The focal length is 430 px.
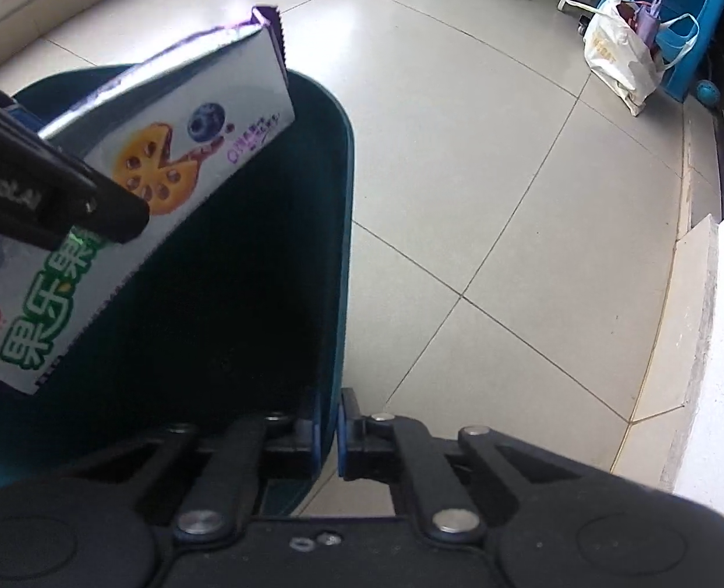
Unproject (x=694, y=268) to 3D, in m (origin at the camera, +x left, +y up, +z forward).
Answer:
(-0.489, 0.038, 0.496)

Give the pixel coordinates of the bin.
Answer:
(281, 271)

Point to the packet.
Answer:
(186, 153)

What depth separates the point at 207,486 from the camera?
6.5 cm

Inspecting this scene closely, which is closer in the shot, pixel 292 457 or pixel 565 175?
pixel 292 457

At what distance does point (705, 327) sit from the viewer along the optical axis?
1.338ft

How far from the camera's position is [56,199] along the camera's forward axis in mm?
92

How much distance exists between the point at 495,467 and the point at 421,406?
1.258 feet

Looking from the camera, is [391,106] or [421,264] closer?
[421,264]

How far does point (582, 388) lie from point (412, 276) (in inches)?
10.11

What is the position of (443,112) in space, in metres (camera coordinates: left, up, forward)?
(-0.139, 0.303, 0.671)

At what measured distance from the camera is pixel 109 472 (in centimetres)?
6.8

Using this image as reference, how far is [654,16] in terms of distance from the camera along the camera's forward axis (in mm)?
645

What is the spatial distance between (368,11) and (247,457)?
0.991 metres

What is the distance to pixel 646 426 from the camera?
0.396 metres

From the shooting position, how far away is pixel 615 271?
0.571m

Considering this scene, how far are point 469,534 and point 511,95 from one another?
84.2 centimetres

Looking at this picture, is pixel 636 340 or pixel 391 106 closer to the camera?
pixel 636 340

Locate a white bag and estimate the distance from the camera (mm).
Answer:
(625, 55), 741 mm

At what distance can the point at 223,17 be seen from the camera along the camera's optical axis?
750 millimetres
